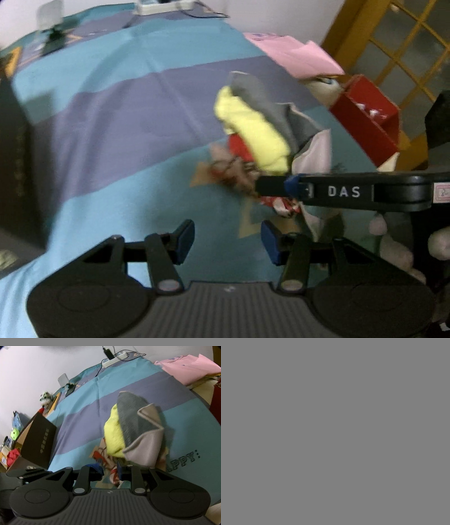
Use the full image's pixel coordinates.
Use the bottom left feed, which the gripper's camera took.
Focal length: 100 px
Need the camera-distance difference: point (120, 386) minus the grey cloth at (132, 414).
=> About 14.6 centimetres further away.
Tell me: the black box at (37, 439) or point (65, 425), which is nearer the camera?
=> The black box at (37, 439) is the nearer one.
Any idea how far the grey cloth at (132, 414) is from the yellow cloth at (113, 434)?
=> The distance is about 4.3 centimetres.
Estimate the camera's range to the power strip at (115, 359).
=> That's 44.8 centimetres.
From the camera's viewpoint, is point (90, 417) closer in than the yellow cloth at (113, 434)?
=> no
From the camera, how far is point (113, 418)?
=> 18.3 centimetres or so.
